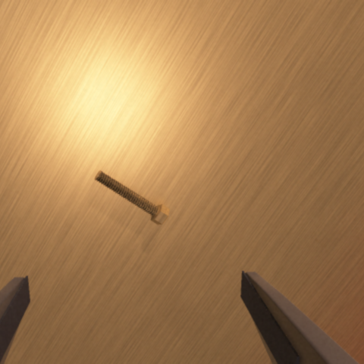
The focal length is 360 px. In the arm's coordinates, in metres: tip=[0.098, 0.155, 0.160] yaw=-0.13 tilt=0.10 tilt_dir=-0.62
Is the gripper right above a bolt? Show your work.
Bolt: pixel (134, 198)
Where the gripper would land: (119, 199)
Offset right in the image ≈ 0.008 m
Offset up in the image ≈ 0.002 m
Image right, in the arm's axes = (cos(yaw), sin(yaw)) = (cos(-0.13), sin(-0.13)) = (0.992, -0.130)
Image up, in the arm's axes = (-sin(yaw), cos(yaw)) = (0.130, 0.992)
Move = offset right × image right + offset up × image up = 0.008 × (0.992, -0.130) + 0.002 × (0.130, 0.992) = (0.008, 0.001) m
Target = tip + move = (0.098, 0.155) + (0.008, 0.001) = (0.106, 0.156) m
Length of the move = √(0.008² + 0.001²) = 0.008 m
Lined up (within 0.02 m)? 0.008 < 0.02, so yes
